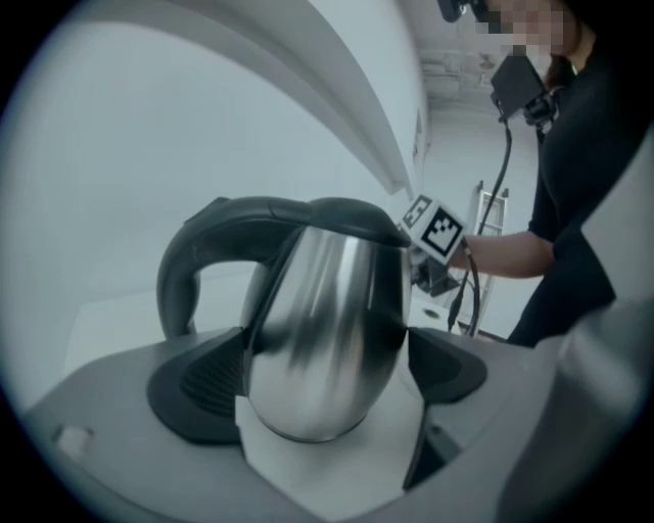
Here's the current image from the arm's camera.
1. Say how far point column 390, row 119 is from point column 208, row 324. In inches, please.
35.9 inches
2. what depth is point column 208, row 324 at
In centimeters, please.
25.7 centimeters
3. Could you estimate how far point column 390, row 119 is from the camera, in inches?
19.2 inches
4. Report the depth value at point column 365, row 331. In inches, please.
3.0 inches
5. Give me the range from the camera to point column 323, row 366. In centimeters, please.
7.1 centimeters
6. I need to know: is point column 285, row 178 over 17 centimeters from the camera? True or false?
true
